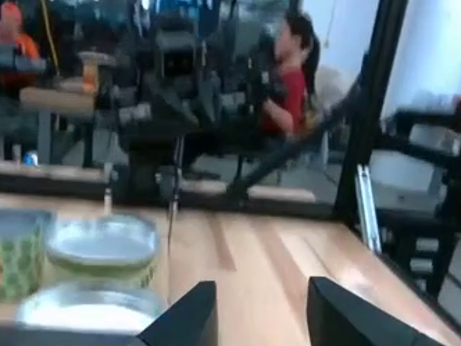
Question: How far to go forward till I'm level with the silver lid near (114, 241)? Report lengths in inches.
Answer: Roughly 6.0 inches.

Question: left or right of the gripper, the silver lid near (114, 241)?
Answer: Left.

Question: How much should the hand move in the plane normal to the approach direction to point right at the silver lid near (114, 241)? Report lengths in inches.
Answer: Left: 2.9 inches, down: 1.9 inches.

